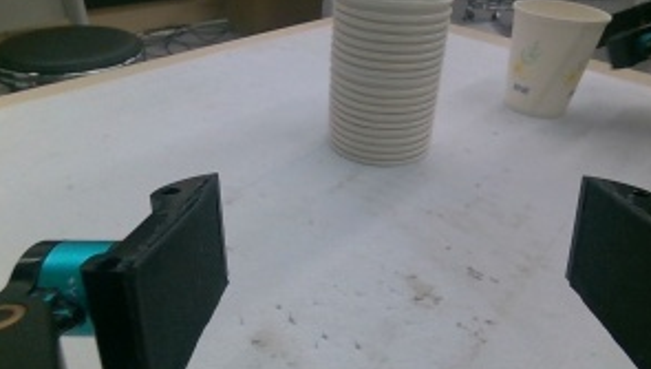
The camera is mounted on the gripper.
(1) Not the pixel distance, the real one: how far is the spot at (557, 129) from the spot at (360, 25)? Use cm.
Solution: About 19.9cm.
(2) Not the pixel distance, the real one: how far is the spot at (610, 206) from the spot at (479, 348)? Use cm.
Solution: About 11.8cm.
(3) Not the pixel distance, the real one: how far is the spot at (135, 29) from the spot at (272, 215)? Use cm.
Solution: About 262.5cm.
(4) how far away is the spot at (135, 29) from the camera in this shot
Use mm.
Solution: Looks like 2570mm.
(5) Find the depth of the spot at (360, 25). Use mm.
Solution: Somewhere near 273mm.
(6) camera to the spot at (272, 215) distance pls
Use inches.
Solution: 10.4in or so.
